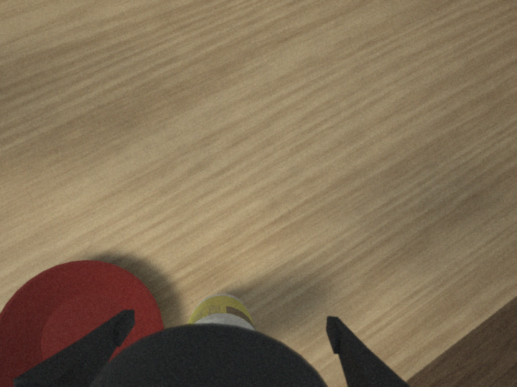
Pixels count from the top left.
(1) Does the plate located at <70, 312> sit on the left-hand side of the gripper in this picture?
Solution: Yep
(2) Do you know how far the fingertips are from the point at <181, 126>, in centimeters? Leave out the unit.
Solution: 25.9
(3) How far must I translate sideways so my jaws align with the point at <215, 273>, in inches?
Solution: left 1.3
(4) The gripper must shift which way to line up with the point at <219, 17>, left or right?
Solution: left
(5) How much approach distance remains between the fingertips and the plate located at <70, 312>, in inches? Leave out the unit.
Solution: 5.9
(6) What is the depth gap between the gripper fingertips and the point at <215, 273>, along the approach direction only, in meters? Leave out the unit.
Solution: 0.181
